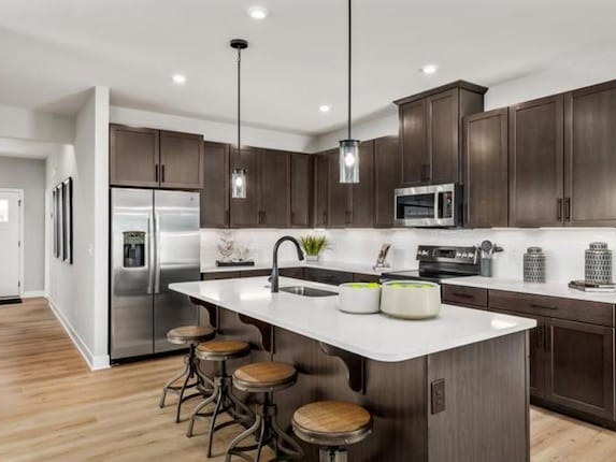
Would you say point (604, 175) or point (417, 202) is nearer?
point (604, 175)

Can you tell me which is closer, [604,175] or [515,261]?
[604,175]

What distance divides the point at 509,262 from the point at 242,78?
302 cm

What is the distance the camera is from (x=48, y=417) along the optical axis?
3.25m

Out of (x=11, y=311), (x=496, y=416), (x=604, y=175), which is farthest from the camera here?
(x=11, y=311)

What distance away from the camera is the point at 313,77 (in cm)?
409

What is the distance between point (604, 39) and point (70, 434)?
469 cm

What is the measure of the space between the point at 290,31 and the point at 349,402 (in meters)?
2.44

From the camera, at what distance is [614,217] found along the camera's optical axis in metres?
3.20

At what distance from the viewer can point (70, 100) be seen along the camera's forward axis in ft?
15.5

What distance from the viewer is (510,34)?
318 centimetres

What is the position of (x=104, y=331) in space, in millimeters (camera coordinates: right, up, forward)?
(-2039, -1009, 4429)

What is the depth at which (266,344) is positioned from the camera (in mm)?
2799

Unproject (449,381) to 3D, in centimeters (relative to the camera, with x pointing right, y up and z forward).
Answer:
(59, -63, 186)

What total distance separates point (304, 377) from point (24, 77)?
3717 millimetres

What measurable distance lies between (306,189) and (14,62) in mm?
3651

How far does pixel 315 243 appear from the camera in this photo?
6233 mm

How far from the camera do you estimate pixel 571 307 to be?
10.4 ft

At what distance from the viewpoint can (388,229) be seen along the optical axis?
18.2 feet

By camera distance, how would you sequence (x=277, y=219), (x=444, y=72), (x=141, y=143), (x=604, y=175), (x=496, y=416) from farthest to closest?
(x=277, y=219)
(x=141, y=143)
(x=444, y=72)
(x=604, y=175)
(x=496, y=416)

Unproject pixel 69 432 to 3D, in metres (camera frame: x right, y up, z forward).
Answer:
(-1.63, -1.38, 3.01)

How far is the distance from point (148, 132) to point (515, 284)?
3856 mm

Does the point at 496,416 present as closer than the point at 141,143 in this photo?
Yes
